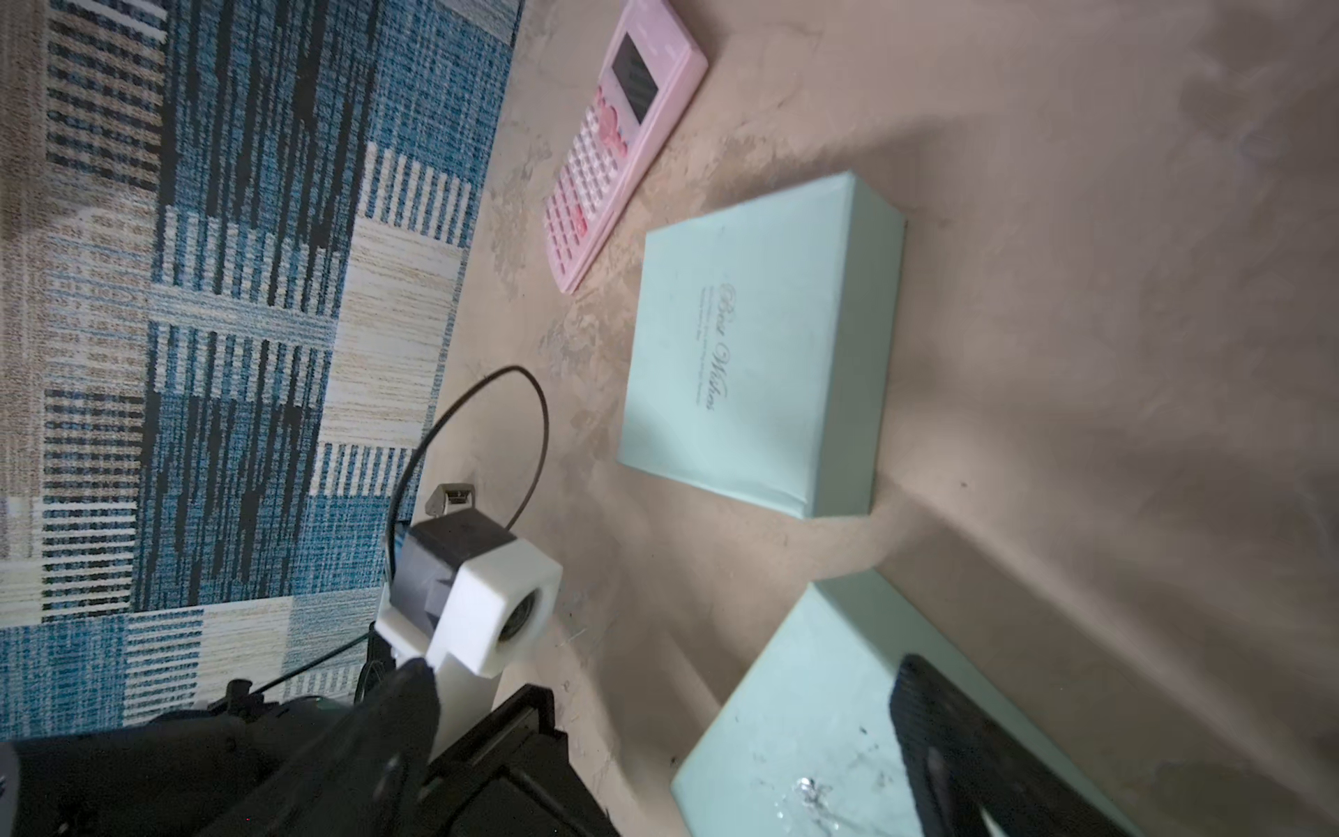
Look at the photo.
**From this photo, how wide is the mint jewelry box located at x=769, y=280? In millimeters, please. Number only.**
95

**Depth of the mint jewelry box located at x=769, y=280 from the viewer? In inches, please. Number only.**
5.8

